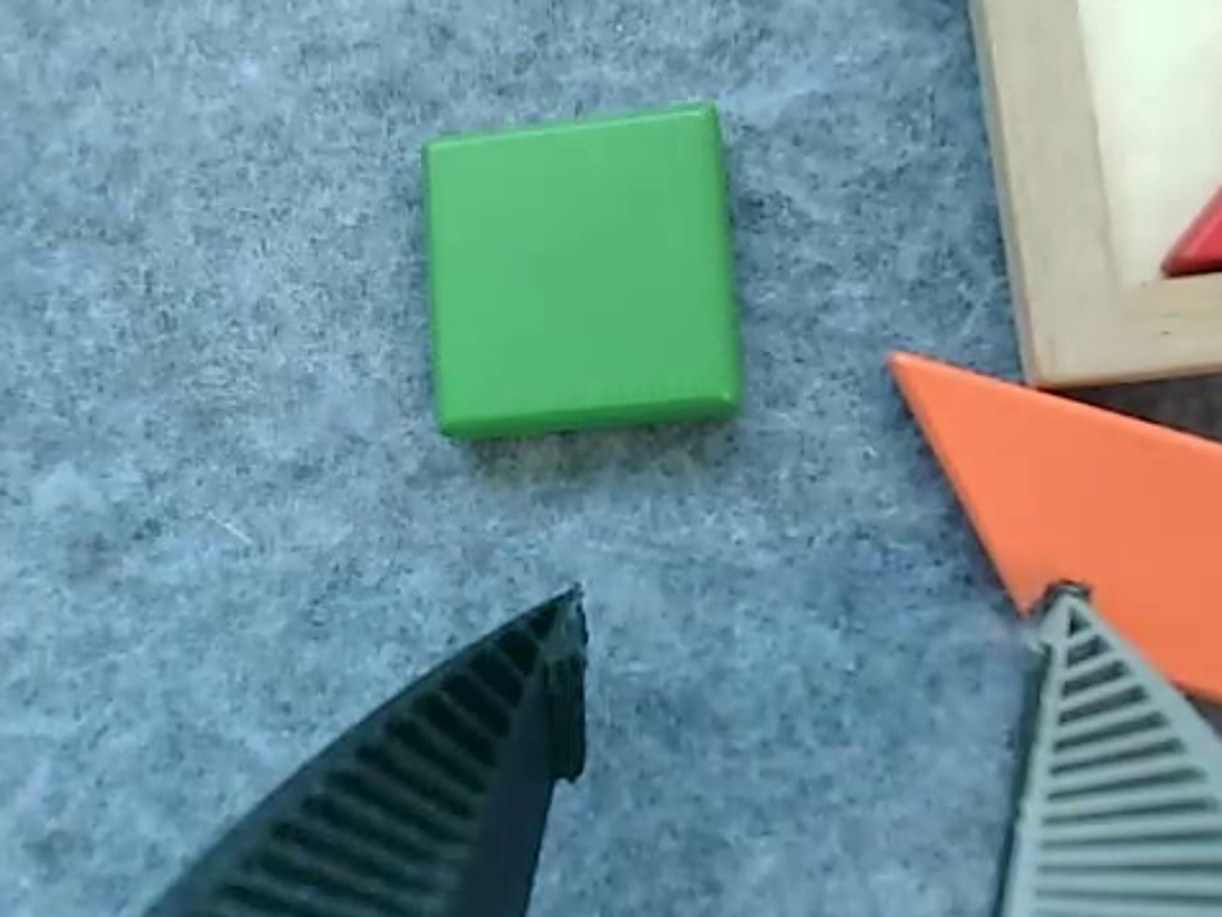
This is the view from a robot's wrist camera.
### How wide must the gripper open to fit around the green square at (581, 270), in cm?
3.4

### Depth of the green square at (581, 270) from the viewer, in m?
0.129

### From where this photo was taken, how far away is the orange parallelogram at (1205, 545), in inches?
4.6

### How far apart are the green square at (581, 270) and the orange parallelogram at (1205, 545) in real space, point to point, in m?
0.071

